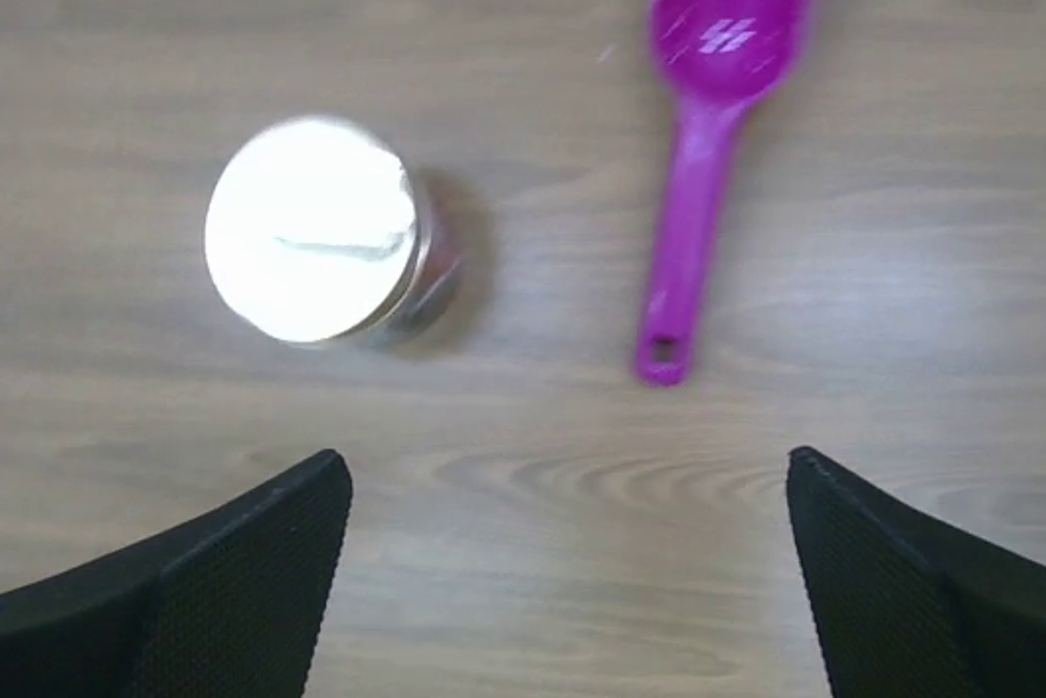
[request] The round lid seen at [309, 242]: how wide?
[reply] Probably around 3.2 inches.
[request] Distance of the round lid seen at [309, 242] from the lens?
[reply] About 11.2 inches from the camera.
